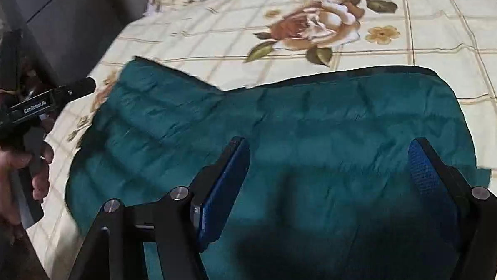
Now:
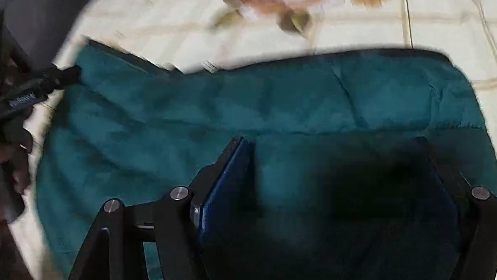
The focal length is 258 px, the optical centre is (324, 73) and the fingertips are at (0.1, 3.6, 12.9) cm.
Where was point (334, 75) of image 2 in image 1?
[353, 85]
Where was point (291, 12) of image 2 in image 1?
[316, 48]
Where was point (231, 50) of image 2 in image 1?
[264, 77]
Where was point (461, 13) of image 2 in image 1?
[457, 45]
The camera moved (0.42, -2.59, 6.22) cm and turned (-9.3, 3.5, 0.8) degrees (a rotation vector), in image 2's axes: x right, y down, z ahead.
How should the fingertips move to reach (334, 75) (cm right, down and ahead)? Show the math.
In image 1: (353, 85)
Lens distortion: small
With the camera's turn undone = (353, 85) rotated by (9.3, -3.5, -0.8) degrees = (337, 43)
Parallax in y = 43 - 75 = -32 px
Pixels from centre = 43 - 73 = -30 px
Depth = (focal length × move down - pixels from centre × move ahead) / parallax = (258 × (-2.59) - (-30) × 6.22) / (-32) = (-668.22 - (-186.6)) / (-32) = -481.62 / (-32) = 15.1 cm
Right of the camera = (x - centre x) × depth / focal length = (334 - 324) × 15.1 / 258 = 0.6 cm
Down from the camera = (y - centre y) × depth / focal length = (75 - 73) × 15.1 / 258 = 0.1 cm
From the fingertips = (right, down, depth) - fingertips = (0.6, 0.1, 15.1) - (0.1, 3.6, 12.9) = (0.5, -3.5, 2.2) cm
Between the fingers? no
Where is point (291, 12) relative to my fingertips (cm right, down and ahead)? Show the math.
In image 1: (316, 48)
Lens distortion: small
With the camera's turn undone = (316, 48) rotated by (9.3, -3.5, -0.8) degrees = (299, 5)
Parallax in x = 299 - 291 = 8 px, too small to triangulate
Depth by eye ≈ 33.0 cm
Right of the camera ≈ -4.3 cm
Down from the camera ≈ -8.0 cm
From the fingertips = (right, down, depth) - fingertips = (-4.3, -8.0, 33.0) - (0.1, 3.6, 12.9) = (-4.4, -11.6, 20.1) cm
Between the fingers? no
